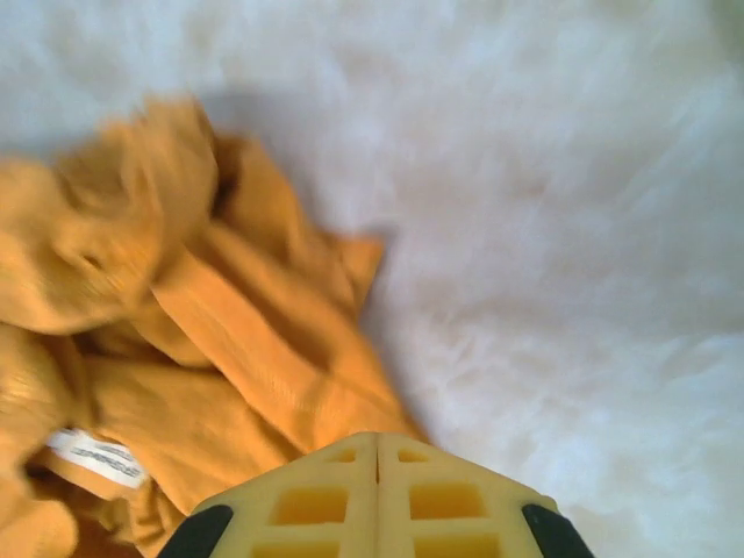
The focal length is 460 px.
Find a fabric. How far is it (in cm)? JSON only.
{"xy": [179, 310], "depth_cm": 20.4}
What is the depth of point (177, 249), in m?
0.195
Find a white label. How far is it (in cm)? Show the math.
Location: (109, 459)
Edge pixels: (53, 435), (145, 476)
Apparent size = √((145 − 53)² + (476 − 435)²) = 101 px
Real size ≈ 4.2 cm
Distance from the camera = focal length × real size / apparent size = 460 × 4.2 / 101 = 19.1 cm
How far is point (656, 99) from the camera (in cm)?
25.6
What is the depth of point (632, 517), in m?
0.210
